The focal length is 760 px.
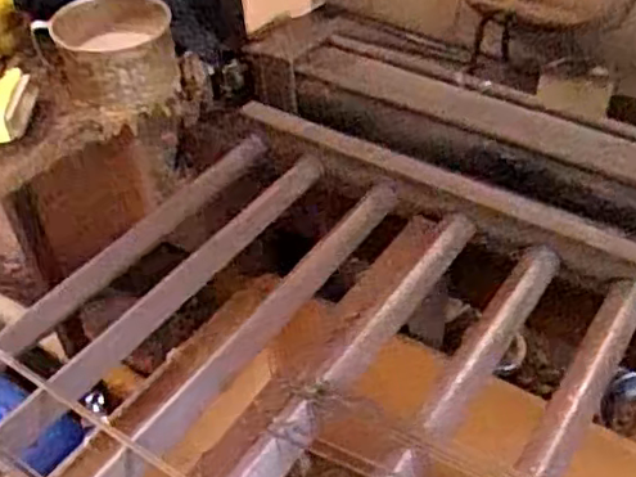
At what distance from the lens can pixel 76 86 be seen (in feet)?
3.06

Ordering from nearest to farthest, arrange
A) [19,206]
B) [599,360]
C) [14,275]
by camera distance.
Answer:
[599,360] → [19,206] → [14,275]

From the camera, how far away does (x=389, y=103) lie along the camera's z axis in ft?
3.03

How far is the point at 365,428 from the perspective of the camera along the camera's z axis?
0.62 m

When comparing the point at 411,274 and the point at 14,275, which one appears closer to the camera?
the point at 411,274

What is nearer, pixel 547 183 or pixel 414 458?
pixel 414 458

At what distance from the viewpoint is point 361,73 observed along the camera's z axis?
0.97 meters

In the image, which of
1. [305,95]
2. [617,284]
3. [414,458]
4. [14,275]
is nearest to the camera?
[414,458]

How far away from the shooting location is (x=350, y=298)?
772mm

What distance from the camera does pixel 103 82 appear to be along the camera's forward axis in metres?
0.92

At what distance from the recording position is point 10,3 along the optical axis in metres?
0.97

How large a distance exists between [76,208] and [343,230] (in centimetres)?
44.3

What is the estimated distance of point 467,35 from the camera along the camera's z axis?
2117mm

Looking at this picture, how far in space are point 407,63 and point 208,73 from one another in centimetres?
25.5

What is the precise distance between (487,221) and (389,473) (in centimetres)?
30.8

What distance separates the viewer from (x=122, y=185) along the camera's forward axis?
103.2 centimetres

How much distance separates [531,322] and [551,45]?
4.219 ft

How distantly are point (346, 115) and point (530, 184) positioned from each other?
0.24m

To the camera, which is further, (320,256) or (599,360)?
(320,256)

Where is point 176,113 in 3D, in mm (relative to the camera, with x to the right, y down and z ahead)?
(-178, -158, 1005)

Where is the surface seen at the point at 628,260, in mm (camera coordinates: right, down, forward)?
(308, 21, 732)

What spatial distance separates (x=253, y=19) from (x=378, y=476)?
67.3 cm

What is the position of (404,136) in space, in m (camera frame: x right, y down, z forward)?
(0.106, -0.123, 0.932)
